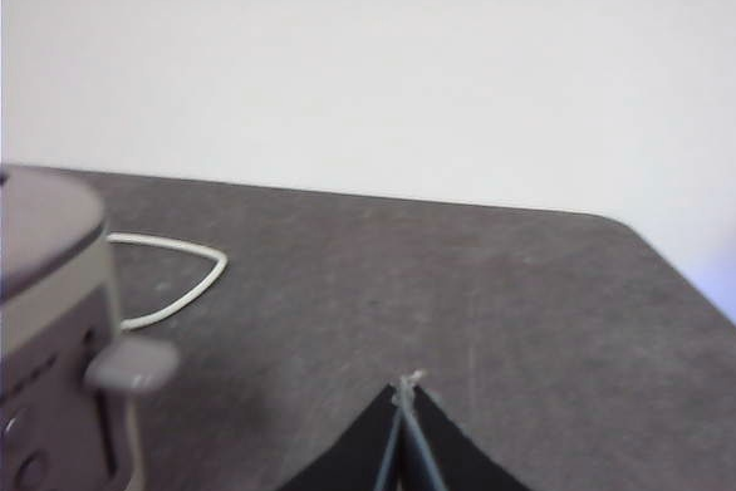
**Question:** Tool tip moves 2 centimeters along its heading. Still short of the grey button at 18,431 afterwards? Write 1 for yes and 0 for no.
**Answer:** 1

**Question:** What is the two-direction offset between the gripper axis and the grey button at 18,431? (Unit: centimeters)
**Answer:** 12.9 centimeters left, 3.9 centimeters down

